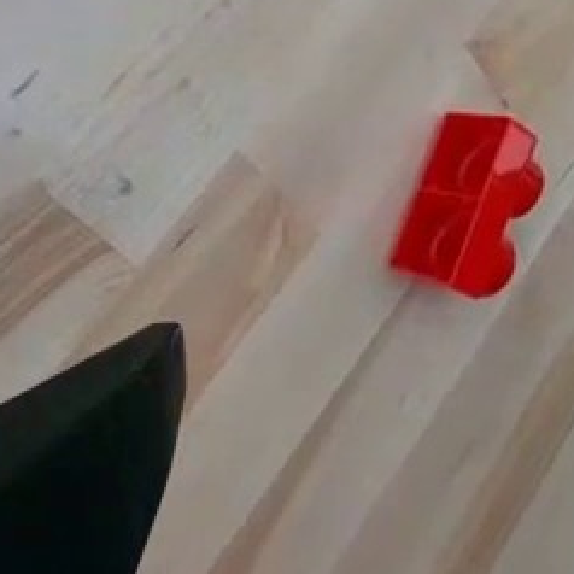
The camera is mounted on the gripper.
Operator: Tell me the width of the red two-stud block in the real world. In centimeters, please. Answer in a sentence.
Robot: I'd say 3.9 cm.
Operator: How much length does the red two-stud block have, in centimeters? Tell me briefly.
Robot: Roughly 6.3 cm at its longest.
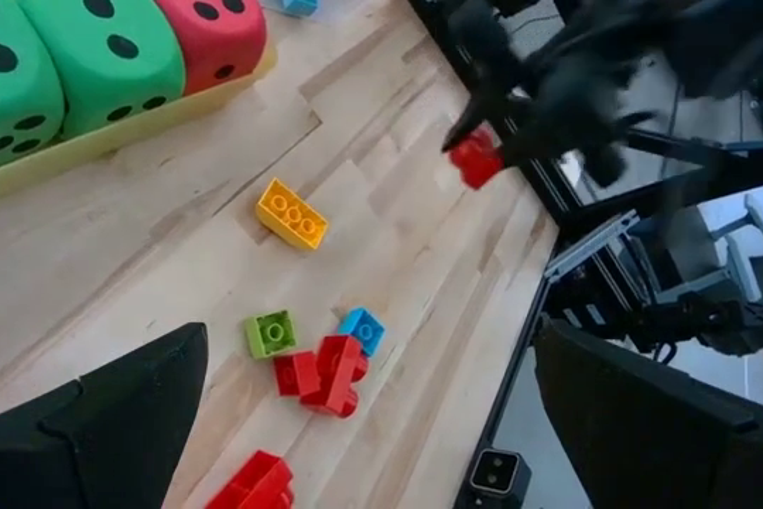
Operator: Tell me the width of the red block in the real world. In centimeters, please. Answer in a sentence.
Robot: I'd say 3.3 cm.
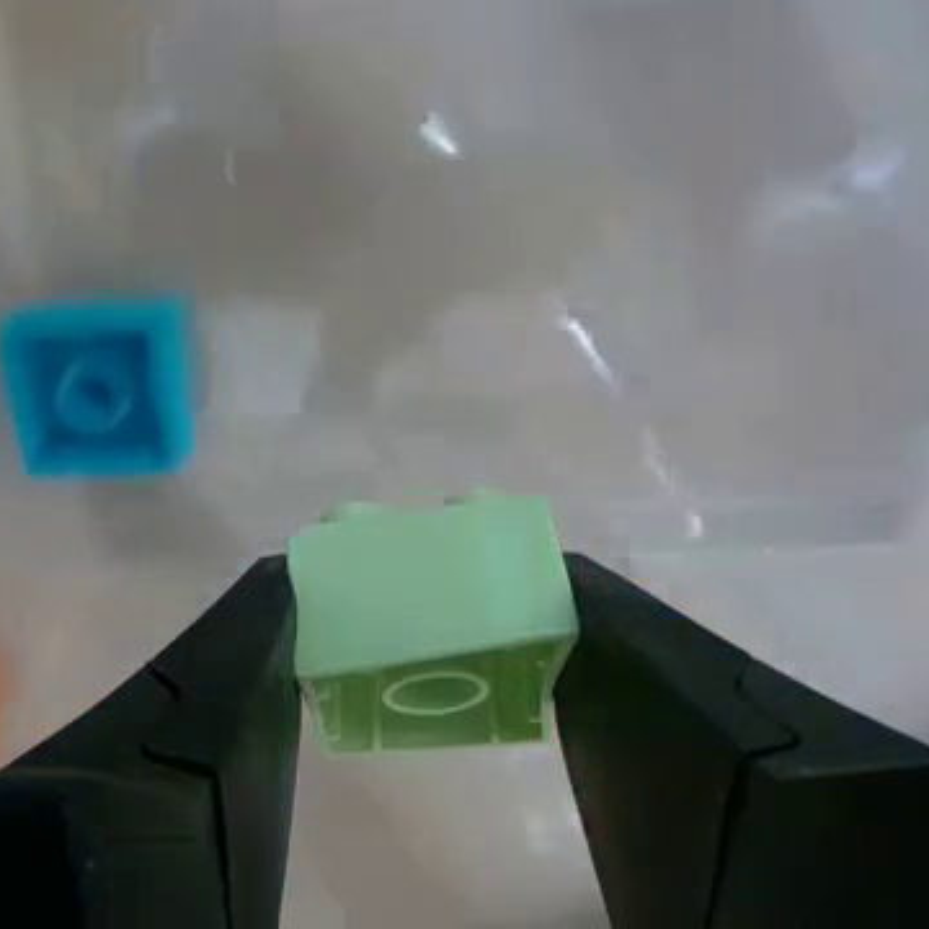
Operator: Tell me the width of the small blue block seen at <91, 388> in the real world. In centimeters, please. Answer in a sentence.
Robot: I'd say 3.5 cm.
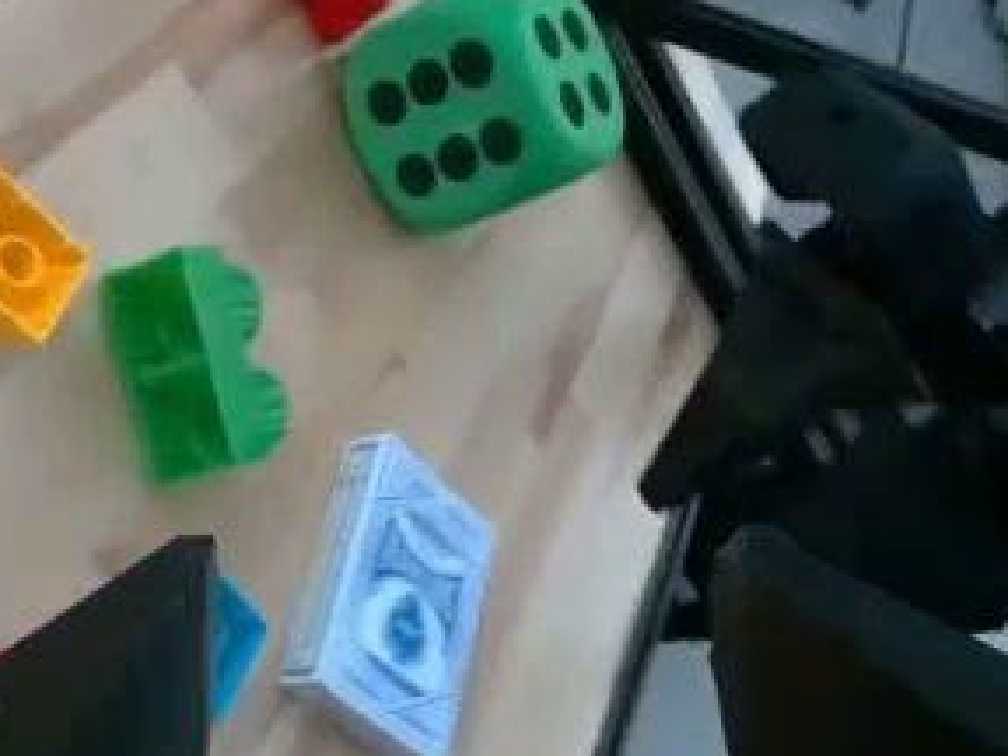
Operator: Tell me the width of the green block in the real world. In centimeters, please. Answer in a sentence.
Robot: I'd say 4.0 cm.
